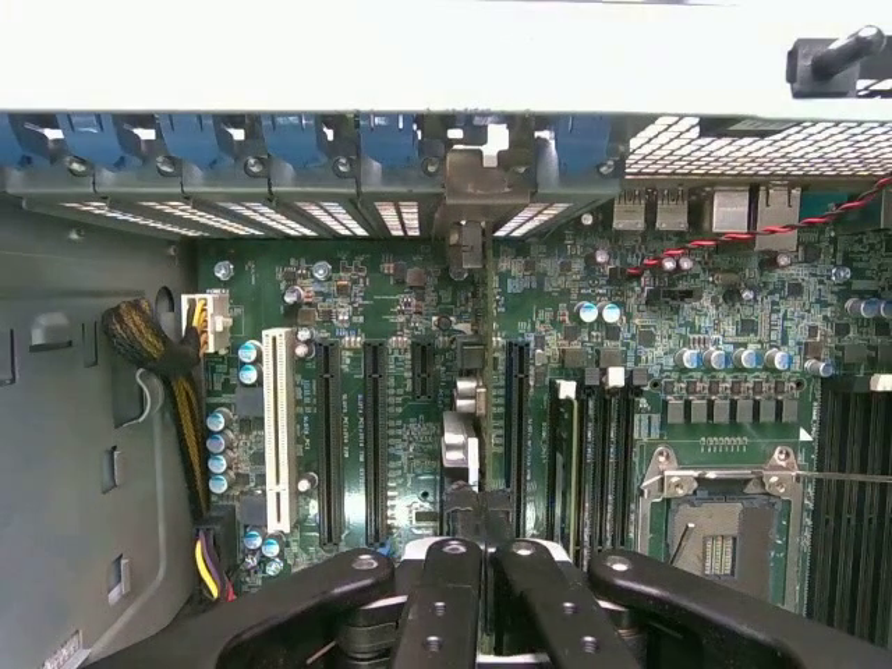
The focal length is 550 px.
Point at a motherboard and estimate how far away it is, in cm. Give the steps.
Location: (646, 411)
Edge pixels: (208, 410), (881, 417)
Span in the image = sqrt((881 - 208)**2 + (417 - 410)**2) = 673 px
Real span ~ 30.1 cm
Distance from the camera = focal length * real span / span in the image = 550 * 30.1 / 673 = 24.6 cm
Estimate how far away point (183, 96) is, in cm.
8.4
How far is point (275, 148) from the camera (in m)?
0.114
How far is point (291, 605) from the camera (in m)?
0.088
